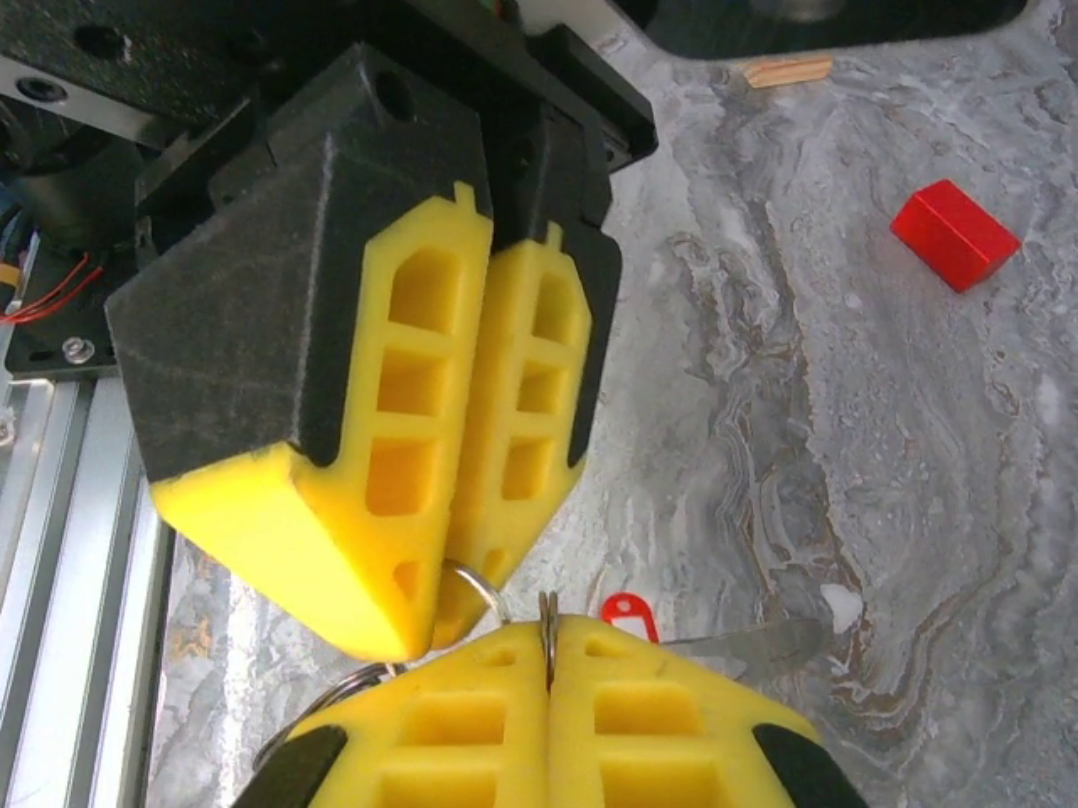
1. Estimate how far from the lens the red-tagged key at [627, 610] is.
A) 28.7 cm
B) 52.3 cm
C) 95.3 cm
A
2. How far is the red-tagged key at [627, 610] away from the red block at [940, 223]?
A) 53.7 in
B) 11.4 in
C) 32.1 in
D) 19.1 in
B
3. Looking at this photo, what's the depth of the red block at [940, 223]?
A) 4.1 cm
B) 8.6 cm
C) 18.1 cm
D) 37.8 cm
D
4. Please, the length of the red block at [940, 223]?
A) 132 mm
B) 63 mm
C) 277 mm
B
